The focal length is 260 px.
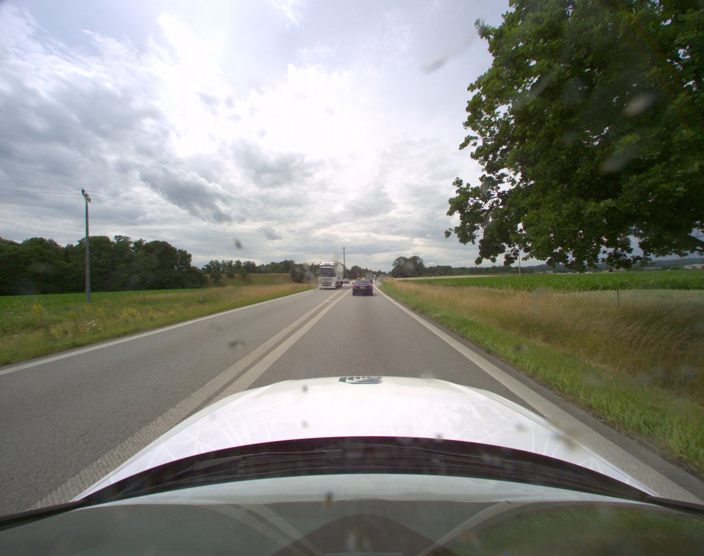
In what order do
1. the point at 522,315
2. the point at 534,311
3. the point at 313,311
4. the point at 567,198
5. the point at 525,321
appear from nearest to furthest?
the point at 567,198 < the point at 525,321 < the point at 522,315 < the point at 534,311 < the point at 313,311

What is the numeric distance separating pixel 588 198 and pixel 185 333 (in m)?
9.77

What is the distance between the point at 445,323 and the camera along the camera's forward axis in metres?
8.32

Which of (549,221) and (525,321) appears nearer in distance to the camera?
(549,221)

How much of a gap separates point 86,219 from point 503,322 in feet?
129

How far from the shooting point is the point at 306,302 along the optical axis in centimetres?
1658

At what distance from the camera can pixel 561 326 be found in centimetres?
673

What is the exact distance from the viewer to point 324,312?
11584mm

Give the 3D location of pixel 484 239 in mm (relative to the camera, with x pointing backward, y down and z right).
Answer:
(-8575, -1176, 4166)

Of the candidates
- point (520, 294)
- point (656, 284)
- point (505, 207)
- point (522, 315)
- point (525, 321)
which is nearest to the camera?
point (505, 207)

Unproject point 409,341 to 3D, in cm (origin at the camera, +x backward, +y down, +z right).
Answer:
(-621, 152, 125)

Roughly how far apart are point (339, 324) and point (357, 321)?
686mm

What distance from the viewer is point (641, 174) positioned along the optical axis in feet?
14.6

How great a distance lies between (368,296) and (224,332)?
15.2 meters

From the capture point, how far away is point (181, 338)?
6910mm

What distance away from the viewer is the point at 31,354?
17.6ft

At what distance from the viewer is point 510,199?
7.60m

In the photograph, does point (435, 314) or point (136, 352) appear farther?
point (435, 314)

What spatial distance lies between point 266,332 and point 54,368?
396cm

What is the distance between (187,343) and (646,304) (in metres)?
16.9

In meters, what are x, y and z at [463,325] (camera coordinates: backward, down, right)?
(-7.34, 1.34, 2.98)

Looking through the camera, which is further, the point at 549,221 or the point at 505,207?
the point at 505,207

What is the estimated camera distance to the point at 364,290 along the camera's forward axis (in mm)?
22078
